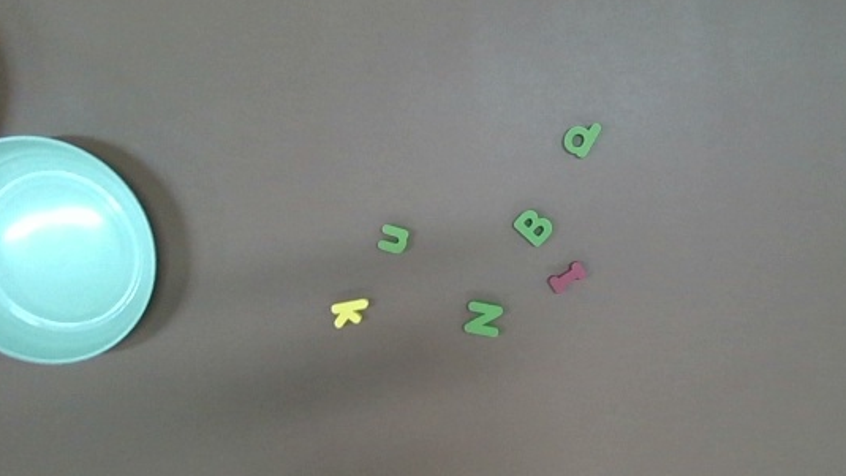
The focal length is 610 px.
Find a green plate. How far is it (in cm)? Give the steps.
Location: (68, 245)
Edge pixels: (68, 144), (68, 361)
Size in pixels = 361 - 144 = 217 px
Physical size ~ 19.1 cm
Distance from the camera = focal length * physical size / size in pixels = 610 * 19.1 / 217 = 53.7 cm
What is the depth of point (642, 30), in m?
0.521
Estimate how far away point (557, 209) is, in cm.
54.7
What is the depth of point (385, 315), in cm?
56.4
